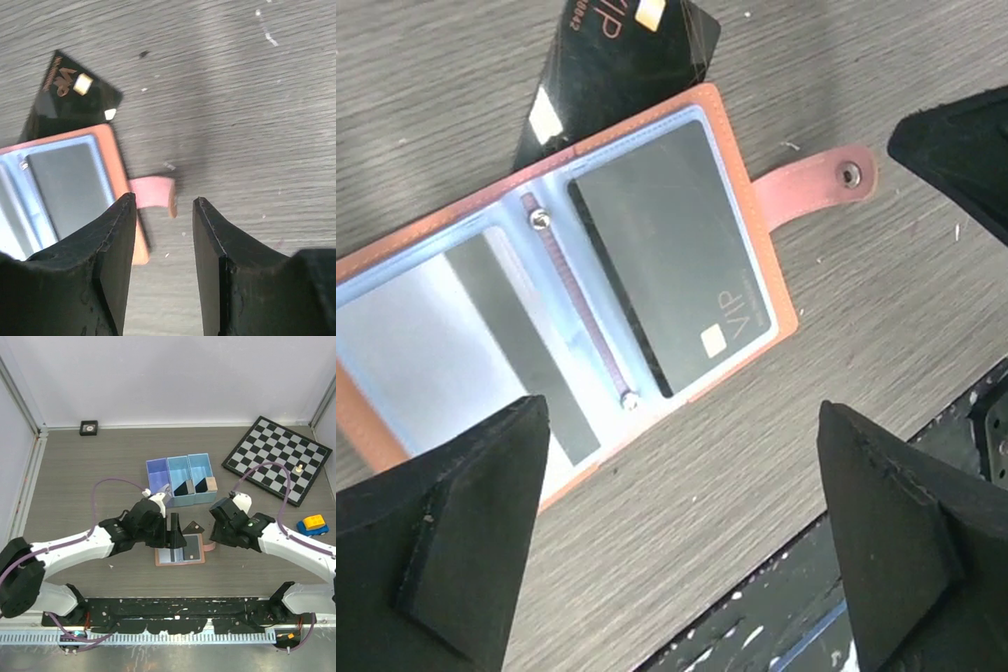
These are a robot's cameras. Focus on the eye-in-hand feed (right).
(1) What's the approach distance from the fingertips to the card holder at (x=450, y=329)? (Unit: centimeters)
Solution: Roughly 3.5 centimeters
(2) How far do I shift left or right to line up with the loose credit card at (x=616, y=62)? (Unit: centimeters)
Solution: 2.1 centimeters to the left
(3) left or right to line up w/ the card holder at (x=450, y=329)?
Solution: Left
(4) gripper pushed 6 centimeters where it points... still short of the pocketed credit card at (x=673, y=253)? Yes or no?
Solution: Yes
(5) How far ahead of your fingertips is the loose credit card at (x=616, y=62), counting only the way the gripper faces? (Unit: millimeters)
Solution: Roughly 114 millimeters
